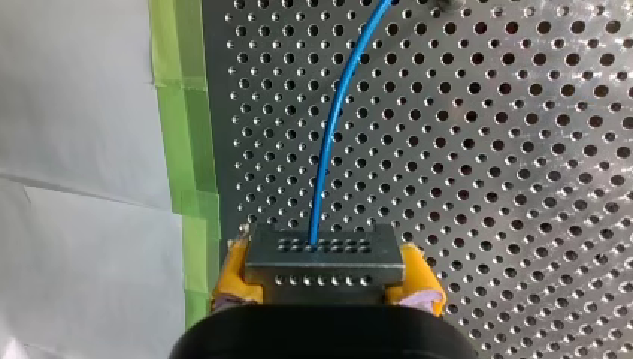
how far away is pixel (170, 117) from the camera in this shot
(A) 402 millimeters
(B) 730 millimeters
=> (A) 402 millimeters
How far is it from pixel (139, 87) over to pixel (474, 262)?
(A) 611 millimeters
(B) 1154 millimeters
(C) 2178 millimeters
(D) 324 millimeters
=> (D) 324 millimeters
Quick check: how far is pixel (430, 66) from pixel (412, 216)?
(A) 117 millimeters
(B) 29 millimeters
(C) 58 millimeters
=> (A) 117 millimeters
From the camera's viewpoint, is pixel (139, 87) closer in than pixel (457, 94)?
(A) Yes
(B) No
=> (B) No
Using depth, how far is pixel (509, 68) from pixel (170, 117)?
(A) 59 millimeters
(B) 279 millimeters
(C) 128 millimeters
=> (B) 279 millimeters
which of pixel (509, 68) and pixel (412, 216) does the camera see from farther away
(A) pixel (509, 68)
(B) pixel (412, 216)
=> (B) pixel (412, 216)
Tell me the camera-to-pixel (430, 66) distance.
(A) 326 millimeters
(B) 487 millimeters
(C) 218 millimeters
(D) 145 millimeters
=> (A) 326 millimeters
